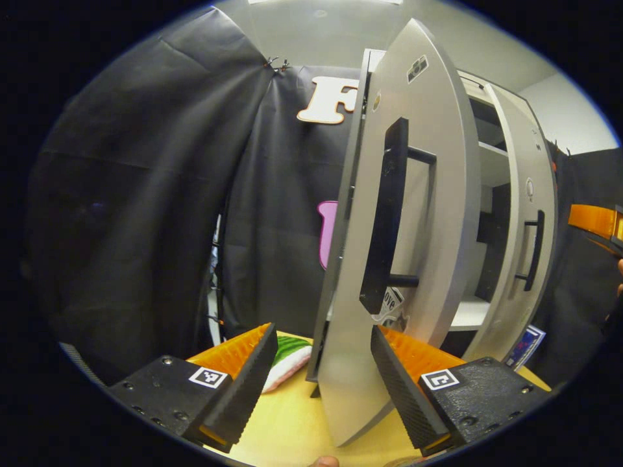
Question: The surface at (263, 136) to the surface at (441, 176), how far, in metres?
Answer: 0.759 m

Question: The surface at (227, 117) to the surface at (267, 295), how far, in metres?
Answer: 0.735 m

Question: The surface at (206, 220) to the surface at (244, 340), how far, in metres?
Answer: 0.577 m

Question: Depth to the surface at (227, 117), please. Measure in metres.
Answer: 0.550 m

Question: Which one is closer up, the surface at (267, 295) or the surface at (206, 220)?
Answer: the surface at (206, 220)

